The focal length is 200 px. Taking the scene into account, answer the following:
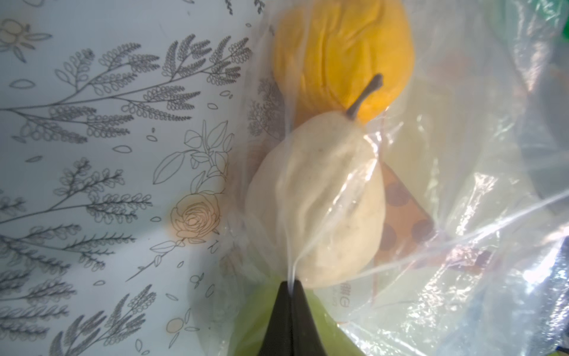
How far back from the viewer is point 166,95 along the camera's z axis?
0.338ft

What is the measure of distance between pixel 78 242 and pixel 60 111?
56 millimetres

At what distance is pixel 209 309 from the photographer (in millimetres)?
134

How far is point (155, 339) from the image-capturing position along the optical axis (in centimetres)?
12.0

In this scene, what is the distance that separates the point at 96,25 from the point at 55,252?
0.097 m

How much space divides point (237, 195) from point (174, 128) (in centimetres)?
5.1

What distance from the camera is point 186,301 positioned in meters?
0.125

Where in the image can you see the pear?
(316, 200)

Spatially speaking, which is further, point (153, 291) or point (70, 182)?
point (153, 291)

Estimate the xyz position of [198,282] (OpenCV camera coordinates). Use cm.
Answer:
(-5.7, 6.3, 12.7)

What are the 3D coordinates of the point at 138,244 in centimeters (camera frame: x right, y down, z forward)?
(-8.0, 3.4, 10.8)

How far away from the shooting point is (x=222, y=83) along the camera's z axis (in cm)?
11.5

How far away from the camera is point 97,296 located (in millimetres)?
103

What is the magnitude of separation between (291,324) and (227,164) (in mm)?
87

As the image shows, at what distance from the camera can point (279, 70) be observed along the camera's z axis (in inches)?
4.91

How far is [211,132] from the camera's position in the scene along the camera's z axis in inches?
4.59
